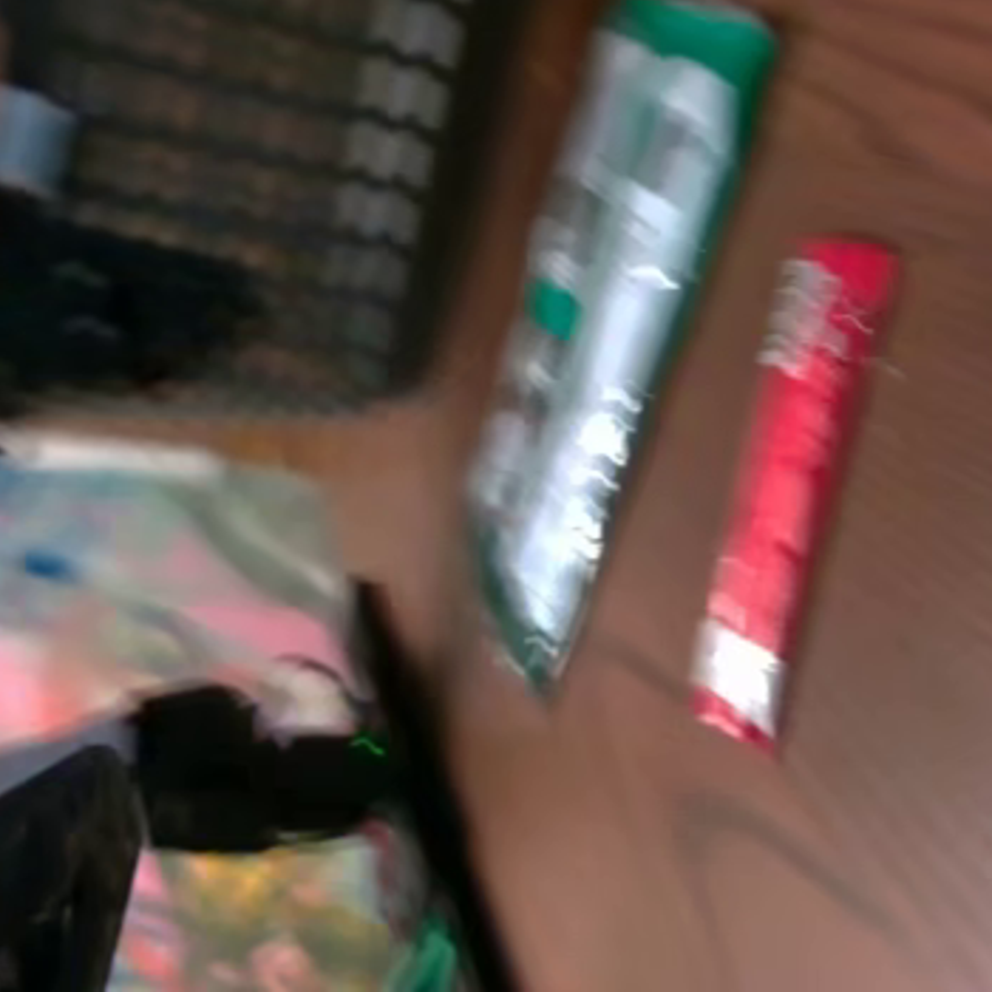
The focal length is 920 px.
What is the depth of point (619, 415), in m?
0.367
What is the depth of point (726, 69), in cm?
31.6
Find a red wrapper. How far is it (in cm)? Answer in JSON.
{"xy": [843, 270], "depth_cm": 26.4}
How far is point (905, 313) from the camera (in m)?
0.249
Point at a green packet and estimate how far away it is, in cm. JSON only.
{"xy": [678, 55], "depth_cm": 34.3}
